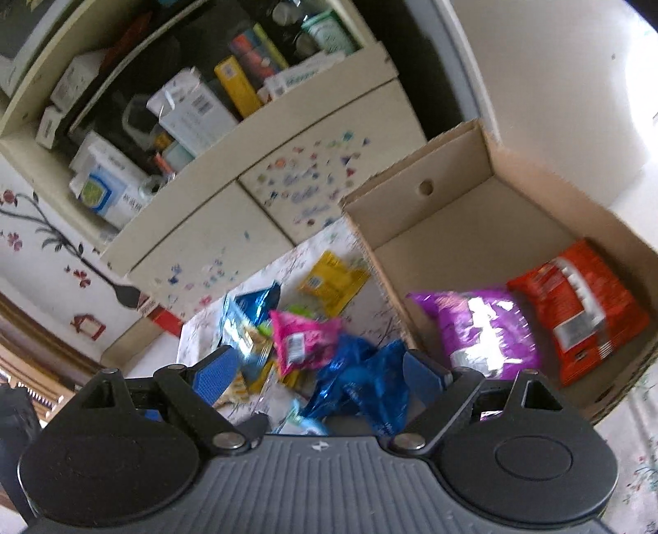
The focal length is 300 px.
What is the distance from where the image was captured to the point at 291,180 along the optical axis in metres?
0.414

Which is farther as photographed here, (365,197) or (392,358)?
(365,197)

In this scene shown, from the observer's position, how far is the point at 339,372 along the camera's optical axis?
233 millimetres

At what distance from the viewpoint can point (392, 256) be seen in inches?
13.30

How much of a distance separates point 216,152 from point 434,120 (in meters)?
0.363

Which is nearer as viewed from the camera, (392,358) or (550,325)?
(550,325)

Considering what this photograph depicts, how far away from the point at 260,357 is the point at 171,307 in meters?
0.285

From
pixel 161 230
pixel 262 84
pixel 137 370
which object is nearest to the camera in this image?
pixel 262 84

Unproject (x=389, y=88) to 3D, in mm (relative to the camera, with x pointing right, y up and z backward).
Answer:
(96, 261, -350)

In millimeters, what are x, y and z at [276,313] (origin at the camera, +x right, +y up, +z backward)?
(-44, -34, -308)

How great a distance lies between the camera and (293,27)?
1.089 ft

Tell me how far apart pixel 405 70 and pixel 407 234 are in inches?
12.54

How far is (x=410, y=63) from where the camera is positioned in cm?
39.5

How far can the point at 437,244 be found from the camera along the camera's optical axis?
31.3 centimetres

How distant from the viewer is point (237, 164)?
38.2 centimetres

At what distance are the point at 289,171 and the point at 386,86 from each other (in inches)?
7.15

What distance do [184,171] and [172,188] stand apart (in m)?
0.032

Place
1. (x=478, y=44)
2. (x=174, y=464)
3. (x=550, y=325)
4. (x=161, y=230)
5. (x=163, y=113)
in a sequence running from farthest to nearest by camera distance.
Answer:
(x=161, y=230) → (x=163, y=113) → (x=478, y=44) → (x=550, y=325) → (x=174, y=464)

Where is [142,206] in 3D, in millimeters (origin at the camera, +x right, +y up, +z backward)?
(-271, 114, -402)

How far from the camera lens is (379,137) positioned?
396mm

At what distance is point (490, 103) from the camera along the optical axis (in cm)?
28.6

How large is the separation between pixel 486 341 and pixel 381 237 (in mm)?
193

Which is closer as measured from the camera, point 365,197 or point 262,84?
point 365,197
